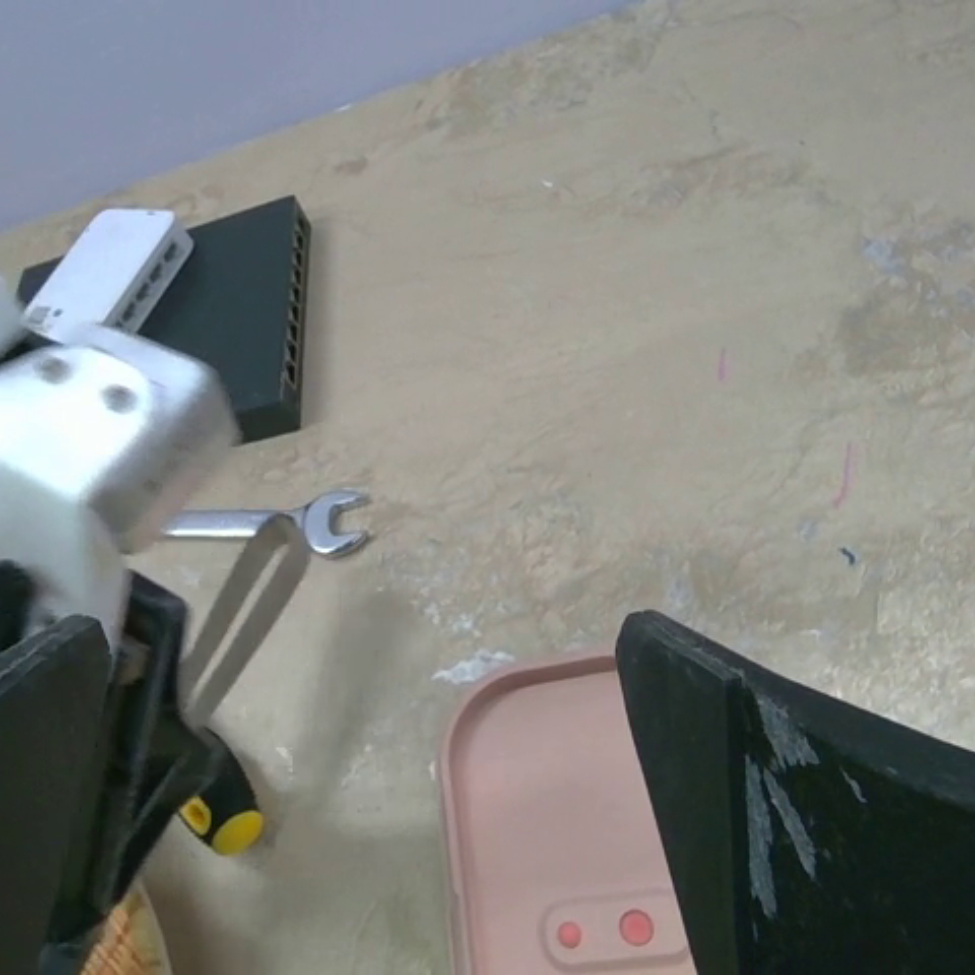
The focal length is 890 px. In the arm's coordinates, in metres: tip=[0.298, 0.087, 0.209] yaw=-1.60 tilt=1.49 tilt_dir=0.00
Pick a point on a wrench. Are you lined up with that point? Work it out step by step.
Wrench: pixel (323, 506)
Going straight down, the gripper lands at: (586, 908)
Gap right in the picture ≈ -0.093 m
Gap up in the picture ≈ 0.182 m
Picture right, in the arm's axes = (cos(yaw), sin(yaw)) = (cos(-1.60), sin(-1.60)) = (-0.029, -1.000)
Picture up, in the arm's axes = (-sin(yaw), cos(yaw)) = (1.000, -0.029)
Move = gap right × picture right + gap up × picture up = -0.093 × (-0.029, -1.000) + 0.182 × (1.000, -0.029) = (0.185, 0.088) m
Target = tip + move = (0.298, 0.087) + (0.185, 0.088) = (0.483, 0.175) m
Length of the move = √(0.185² + 0.088²) = 0.205 m
Lined up (within 0.02 m)? 0.205 ≥ 0.02, so no
